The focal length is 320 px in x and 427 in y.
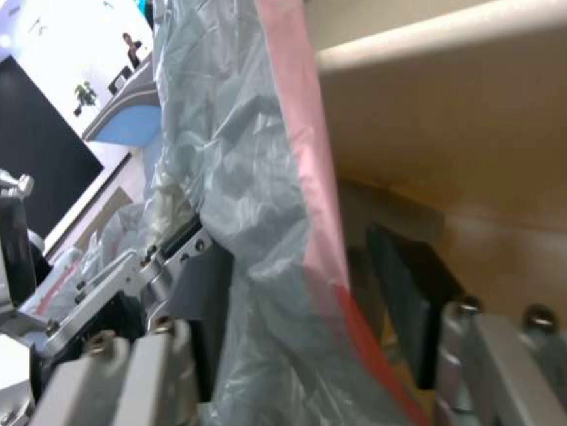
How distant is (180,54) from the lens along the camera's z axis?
0.458 feet

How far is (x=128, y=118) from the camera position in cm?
596.7

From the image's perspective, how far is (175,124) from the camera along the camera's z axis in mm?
148

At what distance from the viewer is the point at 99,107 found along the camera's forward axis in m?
5.83
